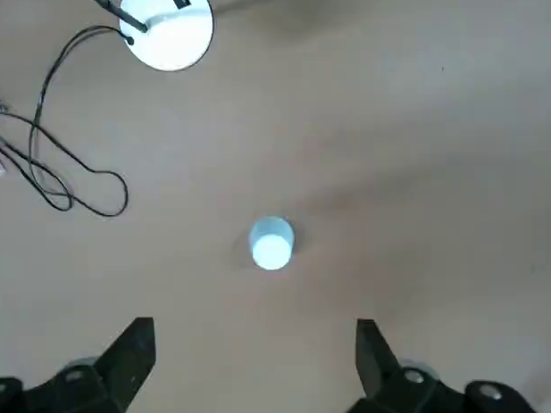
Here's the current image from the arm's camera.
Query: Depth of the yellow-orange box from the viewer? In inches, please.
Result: Not in the image
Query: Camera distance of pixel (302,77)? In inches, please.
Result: 22.0
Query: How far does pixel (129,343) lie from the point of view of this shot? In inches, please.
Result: 4.6
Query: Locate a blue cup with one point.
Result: (271,242)
